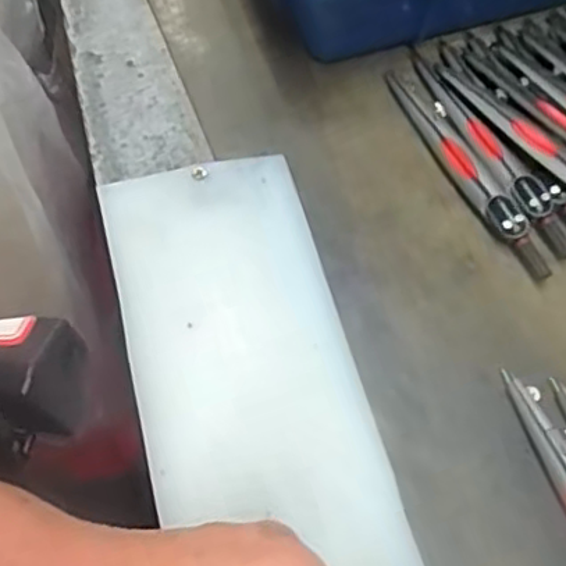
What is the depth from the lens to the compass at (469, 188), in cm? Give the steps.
Edge pixels: (388, 71), (550, 277)
Physical size parallel to the image plane ≈ 12.6 cm
Size in pixels = √((550 - 388)² + (277 - 71)²) = 262 px
Focal length ≈ 810 px
Depth = focal length × physical size / size in pixels = 810 × 12.6 / 262 = 39.0 cm
